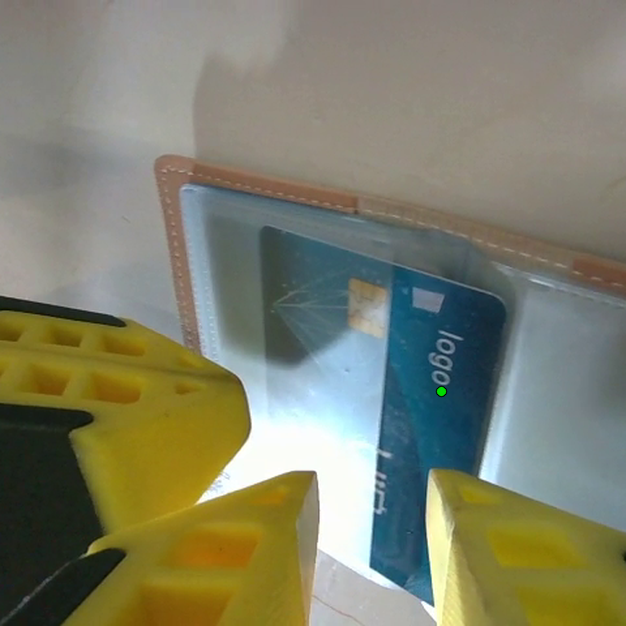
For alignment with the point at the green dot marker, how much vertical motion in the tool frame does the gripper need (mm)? Looks like 15 mm up.
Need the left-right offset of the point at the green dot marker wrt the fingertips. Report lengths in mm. 13 mm right or so.
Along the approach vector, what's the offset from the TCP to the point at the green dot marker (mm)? 12 mm ahead.
